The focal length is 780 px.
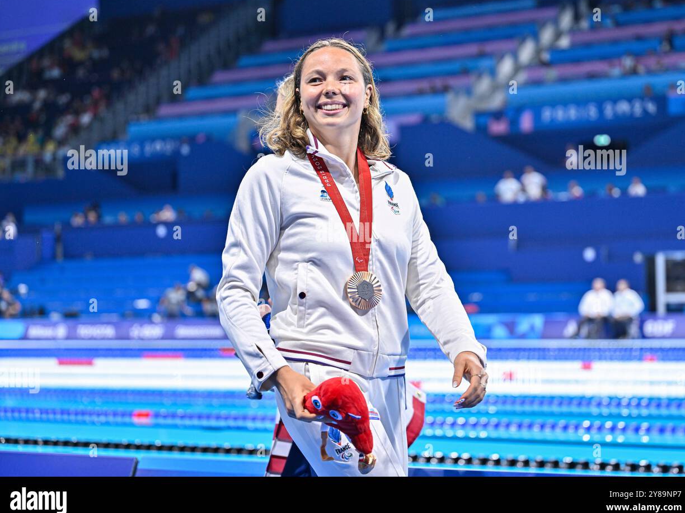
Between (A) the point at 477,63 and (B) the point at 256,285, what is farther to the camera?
(A) the point at 477,63

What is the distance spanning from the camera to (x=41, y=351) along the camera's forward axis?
7138 millimetres

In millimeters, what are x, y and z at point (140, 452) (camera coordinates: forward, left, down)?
(3018, 783, 761)

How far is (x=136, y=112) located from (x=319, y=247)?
14972mm

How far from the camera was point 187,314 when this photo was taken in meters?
9.34

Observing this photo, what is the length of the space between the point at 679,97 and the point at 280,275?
34.5 ft

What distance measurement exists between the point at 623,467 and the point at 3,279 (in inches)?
394

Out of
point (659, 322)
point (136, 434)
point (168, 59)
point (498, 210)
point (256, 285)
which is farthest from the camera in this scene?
point (168, 59)

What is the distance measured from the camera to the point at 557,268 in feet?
32.0

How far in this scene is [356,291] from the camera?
1509 millimetres

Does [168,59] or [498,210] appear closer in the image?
[498,210]

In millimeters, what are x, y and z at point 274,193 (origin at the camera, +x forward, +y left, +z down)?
(1536, 134, -125)

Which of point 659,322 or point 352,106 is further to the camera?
point 659,322

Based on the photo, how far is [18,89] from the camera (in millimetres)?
15845

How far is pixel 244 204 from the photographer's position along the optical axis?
153cm

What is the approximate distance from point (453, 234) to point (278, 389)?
8.85 meters

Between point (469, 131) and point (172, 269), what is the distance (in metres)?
4.69

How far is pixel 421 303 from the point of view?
67.3 inches

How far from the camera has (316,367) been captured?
149cm

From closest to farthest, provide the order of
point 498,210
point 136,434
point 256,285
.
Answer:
1. point 256,285
2. point 136,434
3. point 498,210

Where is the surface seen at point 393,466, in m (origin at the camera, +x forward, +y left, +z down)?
(1.54, -0.10, 0.42)

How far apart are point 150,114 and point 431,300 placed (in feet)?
49.1

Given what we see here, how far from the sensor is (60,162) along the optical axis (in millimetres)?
13347
